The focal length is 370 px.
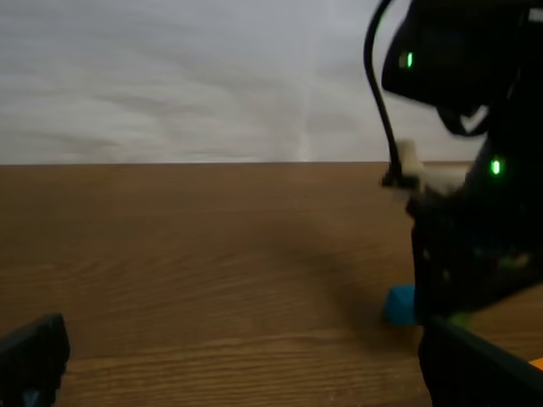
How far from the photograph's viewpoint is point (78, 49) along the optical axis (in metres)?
0.498

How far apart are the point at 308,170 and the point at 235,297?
34.8cm

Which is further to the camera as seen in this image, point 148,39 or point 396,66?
point 148,39

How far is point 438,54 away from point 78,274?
0.359 m

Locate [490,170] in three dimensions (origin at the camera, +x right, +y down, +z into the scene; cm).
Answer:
(13.0, -2.0, 23.0)

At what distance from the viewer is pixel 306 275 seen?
0.403 meters

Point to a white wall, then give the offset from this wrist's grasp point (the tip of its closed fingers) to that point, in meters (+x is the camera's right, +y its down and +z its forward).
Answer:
(112,78), offset (-0.230, -0.224, 0.434)

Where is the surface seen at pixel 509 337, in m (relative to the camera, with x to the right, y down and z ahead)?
(0.222, 0.126, 0.361)

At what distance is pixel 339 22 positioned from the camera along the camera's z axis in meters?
0.583

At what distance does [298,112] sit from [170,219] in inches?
12.00

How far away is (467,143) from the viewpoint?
0.768 meters

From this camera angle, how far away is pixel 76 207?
46.3 cm

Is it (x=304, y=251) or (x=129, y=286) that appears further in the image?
(x=304, y=251)

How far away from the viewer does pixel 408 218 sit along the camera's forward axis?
545 millimetres

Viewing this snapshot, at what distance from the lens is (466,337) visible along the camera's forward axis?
0.275 ft

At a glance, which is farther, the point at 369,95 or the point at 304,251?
the point at 369,95

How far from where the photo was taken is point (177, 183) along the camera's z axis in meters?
0.555

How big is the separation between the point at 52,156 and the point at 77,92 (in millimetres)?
116
